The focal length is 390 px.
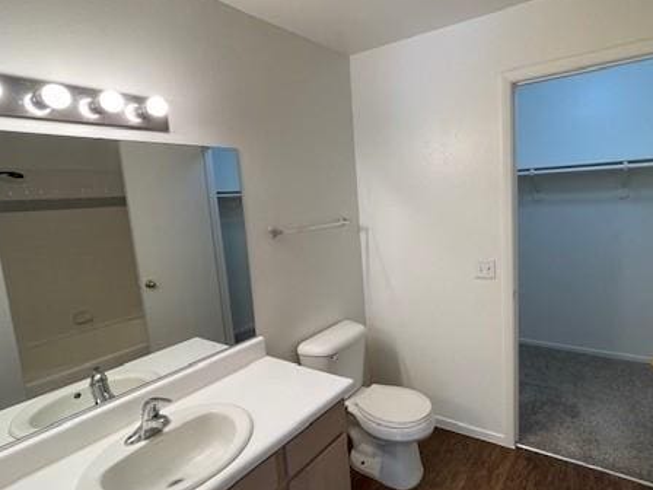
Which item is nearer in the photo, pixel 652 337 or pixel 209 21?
pixel 209 21

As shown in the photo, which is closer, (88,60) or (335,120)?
(88,60)

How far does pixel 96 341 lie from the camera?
1451 millimetres

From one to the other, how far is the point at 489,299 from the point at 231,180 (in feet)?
4.91

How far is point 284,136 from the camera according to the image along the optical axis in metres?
2.06

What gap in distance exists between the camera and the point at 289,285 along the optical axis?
210 centimetres

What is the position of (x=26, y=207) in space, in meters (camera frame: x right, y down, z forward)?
(-0.90, -0.11, 1.28)

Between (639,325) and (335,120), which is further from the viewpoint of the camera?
(639,325)

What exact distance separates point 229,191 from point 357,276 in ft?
3.63

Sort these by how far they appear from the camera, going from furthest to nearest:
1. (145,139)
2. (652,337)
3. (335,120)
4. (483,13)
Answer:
(652,337) > (335,120) > (483,13) > (145,139)

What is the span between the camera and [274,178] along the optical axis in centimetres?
202

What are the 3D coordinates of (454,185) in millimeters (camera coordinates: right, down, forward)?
(729, -332, 2157)

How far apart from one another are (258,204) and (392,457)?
4.78 ft

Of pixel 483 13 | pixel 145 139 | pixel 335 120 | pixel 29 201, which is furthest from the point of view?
pixel 335 120

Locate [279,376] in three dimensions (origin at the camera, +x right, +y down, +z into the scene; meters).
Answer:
(-0.19, 0.56, 1.70)

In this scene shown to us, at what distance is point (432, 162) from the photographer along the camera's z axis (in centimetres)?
221

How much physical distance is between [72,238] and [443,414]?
2204 mm

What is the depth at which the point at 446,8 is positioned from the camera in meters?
1.84

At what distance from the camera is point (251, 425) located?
1.33 m

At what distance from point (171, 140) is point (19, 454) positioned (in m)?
1.12

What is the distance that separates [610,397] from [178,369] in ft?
8.98

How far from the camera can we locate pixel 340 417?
5.18 ft

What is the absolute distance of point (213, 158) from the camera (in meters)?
1.77
